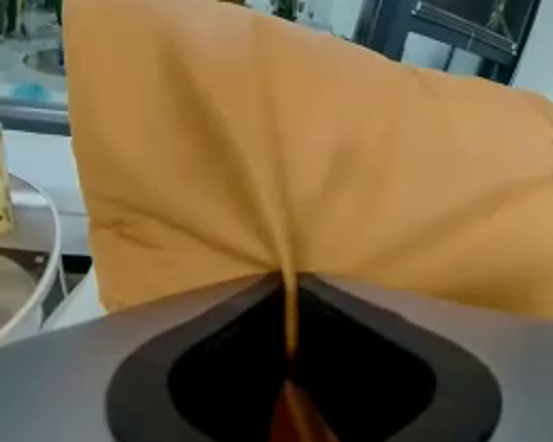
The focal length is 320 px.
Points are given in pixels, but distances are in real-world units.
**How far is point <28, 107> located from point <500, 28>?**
84.2 in

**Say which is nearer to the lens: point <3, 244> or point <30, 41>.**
point <3, 244>

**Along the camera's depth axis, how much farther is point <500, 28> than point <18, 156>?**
16.5 in

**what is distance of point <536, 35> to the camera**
46.4 in

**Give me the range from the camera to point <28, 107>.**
36.7 in

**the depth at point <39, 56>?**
35.9 in

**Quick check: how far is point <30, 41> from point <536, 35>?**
90.3 in

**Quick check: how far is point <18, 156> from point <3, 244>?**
16.0 in

